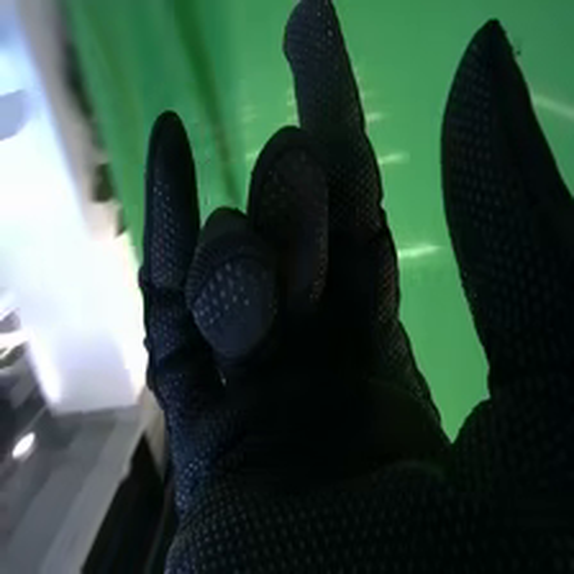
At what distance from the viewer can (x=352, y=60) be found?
723 mm

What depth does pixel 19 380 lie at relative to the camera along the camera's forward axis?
4.521m

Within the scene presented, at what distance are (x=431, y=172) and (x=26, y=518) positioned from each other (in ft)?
14.064

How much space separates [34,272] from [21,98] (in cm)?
102.9

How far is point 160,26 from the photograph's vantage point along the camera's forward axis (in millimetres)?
794

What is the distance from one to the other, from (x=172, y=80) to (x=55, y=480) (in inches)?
148.57

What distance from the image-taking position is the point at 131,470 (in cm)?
331.6

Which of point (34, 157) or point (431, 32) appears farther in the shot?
point (34, 157)

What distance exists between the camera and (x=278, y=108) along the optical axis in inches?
31.98

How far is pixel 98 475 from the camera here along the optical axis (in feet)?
10.476

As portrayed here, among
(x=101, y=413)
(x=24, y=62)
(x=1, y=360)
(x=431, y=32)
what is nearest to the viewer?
(x=431, y=32)

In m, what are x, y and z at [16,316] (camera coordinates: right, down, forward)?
(-3.056, 0.201, 3.211)

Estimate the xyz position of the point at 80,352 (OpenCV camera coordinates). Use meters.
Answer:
(-2.385, 0.435, 3.272)

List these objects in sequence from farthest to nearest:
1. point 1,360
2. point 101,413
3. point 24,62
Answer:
point 1,360 > point 101,413 > point 24,62

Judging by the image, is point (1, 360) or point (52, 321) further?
point (1, 360)

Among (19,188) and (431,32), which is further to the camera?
(19,188)

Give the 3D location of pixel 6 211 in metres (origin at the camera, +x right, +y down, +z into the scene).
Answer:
(-2.846, -0.413, 2.887)

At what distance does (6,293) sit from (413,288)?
13.620ft

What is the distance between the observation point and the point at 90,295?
3.085 meters

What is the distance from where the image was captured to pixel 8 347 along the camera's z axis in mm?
4732

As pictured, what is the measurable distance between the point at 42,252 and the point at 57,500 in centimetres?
152.7

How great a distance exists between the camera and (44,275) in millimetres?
3049

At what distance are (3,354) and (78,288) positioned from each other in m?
3.050
